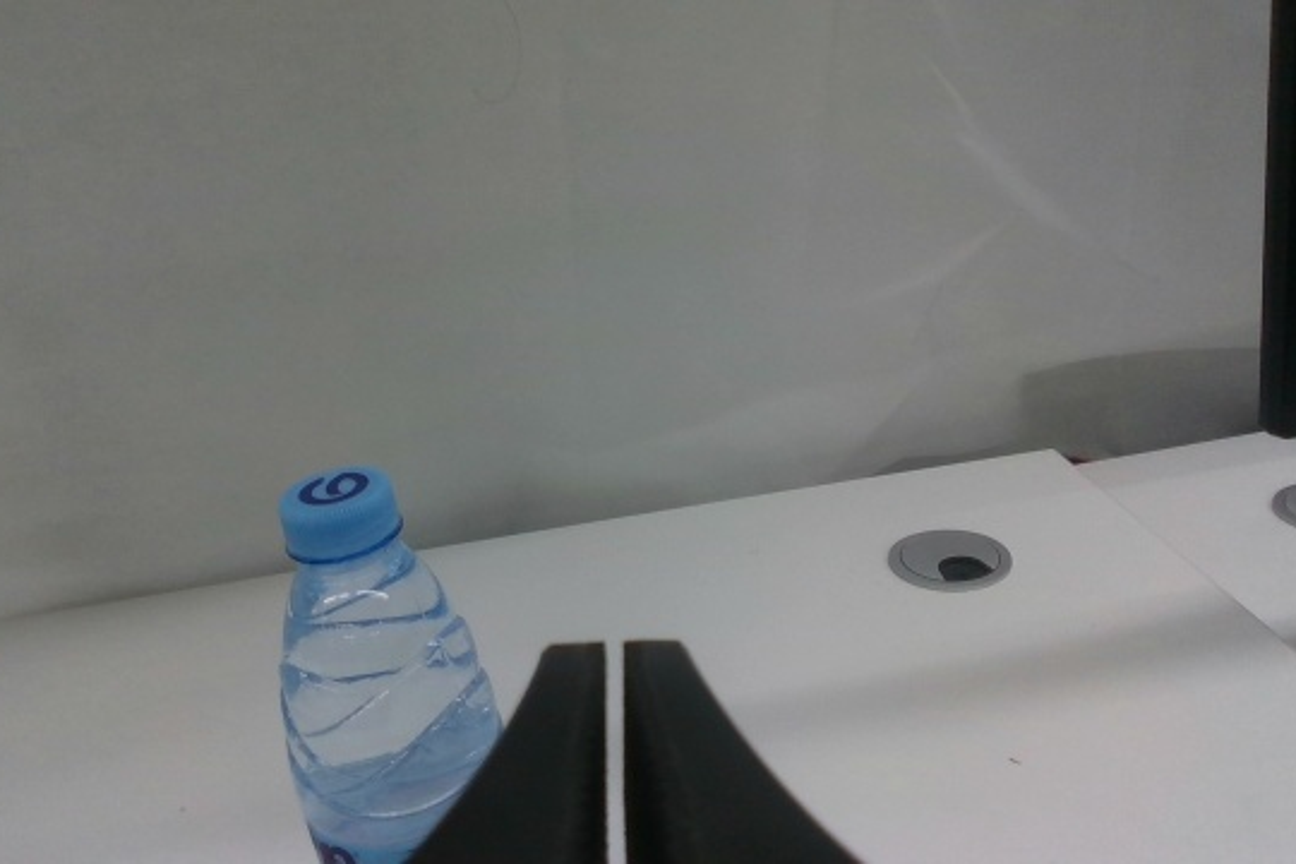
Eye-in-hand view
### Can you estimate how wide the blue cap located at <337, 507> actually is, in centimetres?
2.9

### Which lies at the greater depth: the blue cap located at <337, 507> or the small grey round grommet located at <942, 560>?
small grey round grommet

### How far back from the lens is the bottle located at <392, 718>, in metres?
0.289

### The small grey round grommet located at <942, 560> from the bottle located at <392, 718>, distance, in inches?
13.2

